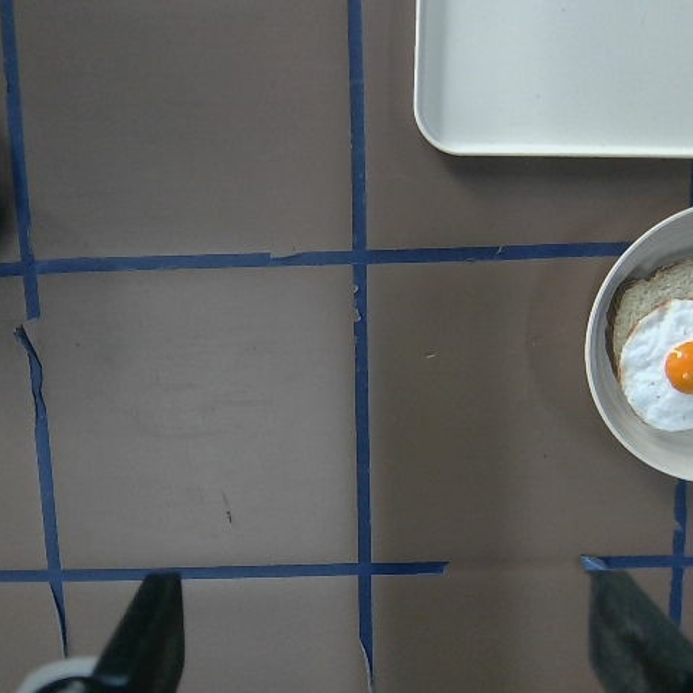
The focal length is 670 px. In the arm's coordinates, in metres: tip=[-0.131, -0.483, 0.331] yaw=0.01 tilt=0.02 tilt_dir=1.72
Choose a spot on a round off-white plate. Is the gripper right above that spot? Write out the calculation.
Round off-white plate: pixel (615, 417)
Going straight down, the gripper lands at: (350, 384)
Gap right in the picture ~ 0.187 m
Gap up in the picture ~ -0.026 m
Picture right, in the arm's axes = (cos(yaw), sin(yaw)) = (cos(0.01), sin(0.01)) = (1.000, 0.010)
Picture up, in the arm's axes = (-sin(yaw), cos(yaw)) = (-0.010, 1.000)
Move = gap right * picture right + gap up * picture up = 0.187 * (1.000, 0.010) + (-0.026) * (-0.010, 1.000) = (0.187, -0.024) m
Target = tip + move = (-0.131, -0.483) + (0.187, -0.024) = (0.056, -0.507) m
Length of the move = sqrt(0.187**2 + (-0.024)**2) = 0.189 m
Lined up (within 0.02 m)? 0.189 >= 0.02, so no
